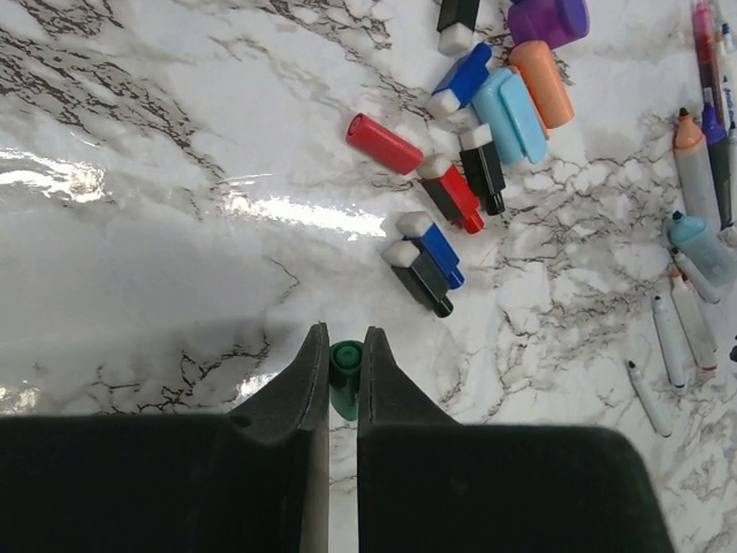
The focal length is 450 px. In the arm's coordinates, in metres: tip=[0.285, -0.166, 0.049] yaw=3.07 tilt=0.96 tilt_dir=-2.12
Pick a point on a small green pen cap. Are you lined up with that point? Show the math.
Small green pen cap: pixel (344, 371)
Spot straight below the gripper: (310, 326)
Gap right in the image ≈ -0.014 m, ignoring height (the point only appears right of the landing spot because of the viewpoint)
Gap up in the image ≈ -0.005 m
Image right, in the arm's axes = (cos(yaw), sin(yaw)) = (cos(3.07), sin(3.07)) = (-0.997, 0.072)
Image up, in the arm's axes = (-sin(yaw), cos(yaw)) = (-0.072, -0.997)
Move = gap right × image right + gap up × image up = -0.014 × (-0.997, 0.072) + (-0.005) × (-0.072, -0.997) = (0.014, 0.004) m
Goal = tip + move = (0.285, -0.166) + (0.014, 0.004) = (0.299, -0.162) m
Length of the move = √(0.014² + 0.004²) = 0.015 m
Lined up (within 0.02 m)? 0.015 < 0.02, so yes
